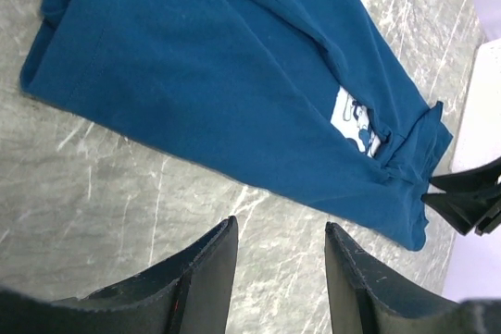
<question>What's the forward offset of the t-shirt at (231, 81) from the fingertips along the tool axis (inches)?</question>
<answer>About 6.3 in.</answer>
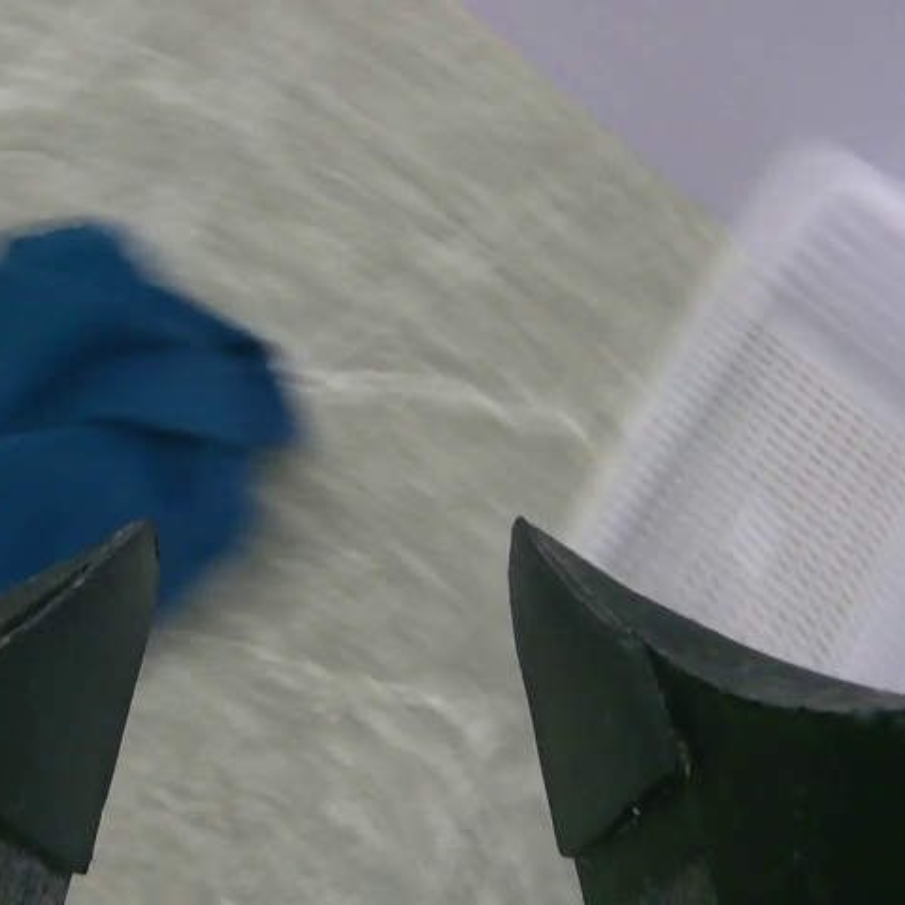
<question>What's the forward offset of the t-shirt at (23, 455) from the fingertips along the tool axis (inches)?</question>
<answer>About 4.1 in.</answer>
